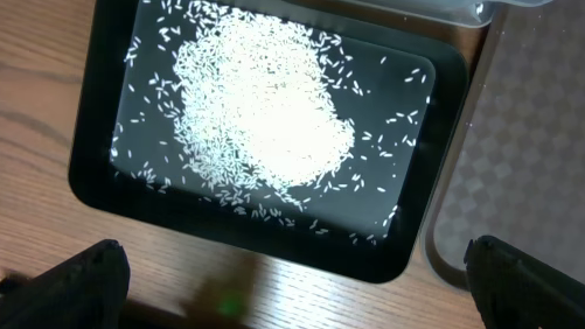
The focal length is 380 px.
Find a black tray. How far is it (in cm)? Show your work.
Location: (373, 261)
Edge pixels: (84, 76), (439, 171)
Apparent span = √((439 - 84)² + (171 - 76)²) = 367 px
Physical span ≈ 28.3 cm
Distance from the camera = focal length × physical span / apparent span = 380 × 28.3 / 367 = 29.3 cm
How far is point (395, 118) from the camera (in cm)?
30.6
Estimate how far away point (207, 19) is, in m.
0.30
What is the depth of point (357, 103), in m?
0.31
